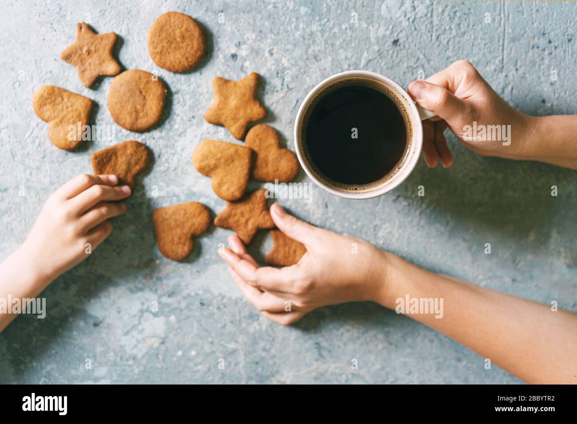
the round cookie at column 136, row 100 - width: 4.4cm
longest side of the heart-shaped cookie at column 62, row 115: 5.4cm
width across the gingerbread cookie at column 235, row 104: 5.0cm
